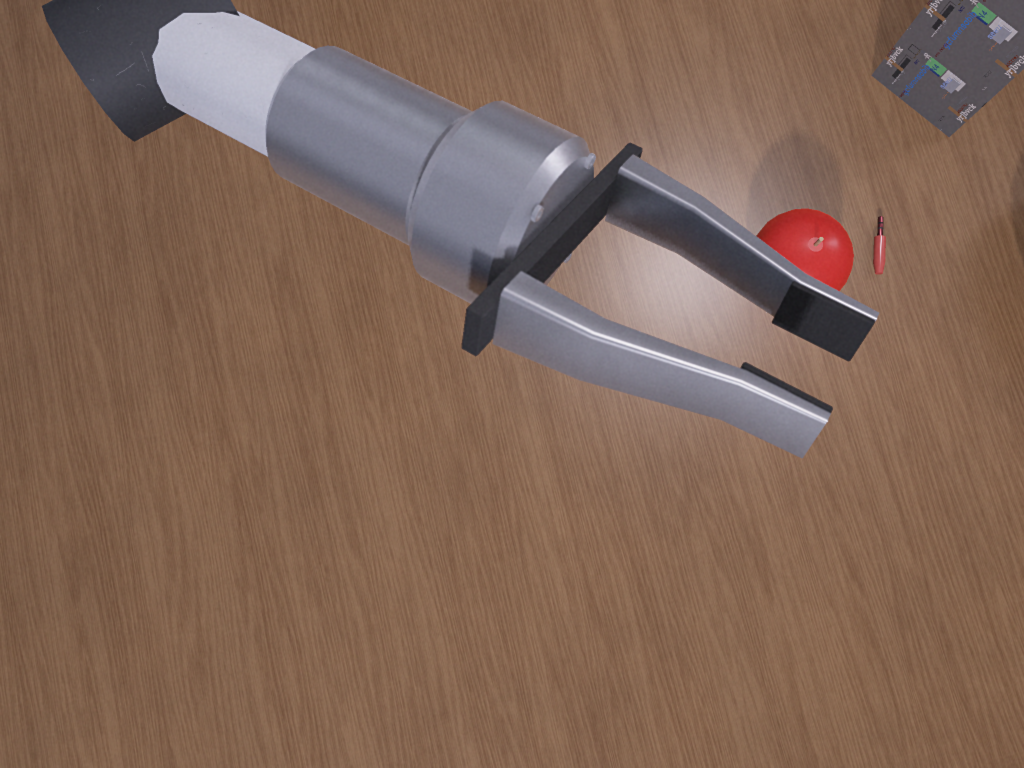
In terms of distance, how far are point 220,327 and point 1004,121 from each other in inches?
21.07

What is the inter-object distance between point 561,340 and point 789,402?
6.6 cm

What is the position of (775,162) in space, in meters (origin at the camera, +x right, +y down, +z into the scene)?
(0.175, -0.147, 0.588)

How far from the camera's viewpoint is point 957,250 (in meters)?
0.577

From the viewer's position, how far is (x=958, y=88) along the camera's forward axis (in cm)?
54.8

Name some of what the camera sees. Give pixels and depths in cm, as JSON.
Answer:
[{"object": "plug", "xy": [879, 248], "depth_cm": 57.0}]

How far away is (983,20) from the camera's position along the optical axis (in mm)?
495

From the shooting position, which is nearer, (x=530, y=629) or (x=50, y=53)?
(x=530, y=629)

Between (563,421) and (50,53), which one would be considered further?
(50,53)

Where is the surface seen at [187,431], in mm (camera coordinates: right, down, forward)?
(-206, 30, 563)

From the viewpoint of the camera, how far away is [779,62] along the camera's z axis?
1.965 feet

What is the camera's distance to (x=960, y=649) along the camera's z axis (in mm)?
536

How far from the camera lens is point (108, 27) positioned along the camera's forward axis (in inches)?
12.07

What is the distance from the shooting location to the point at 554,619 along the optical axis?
1.778 ft

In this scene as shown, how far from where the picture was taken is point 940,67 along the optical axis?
0.545 metres

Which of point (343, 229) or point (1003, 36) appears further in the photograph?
point (343, 229)

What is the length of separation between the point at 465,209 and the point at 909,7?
1.597 ft

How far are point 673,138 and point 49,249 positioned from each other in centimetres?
41.9
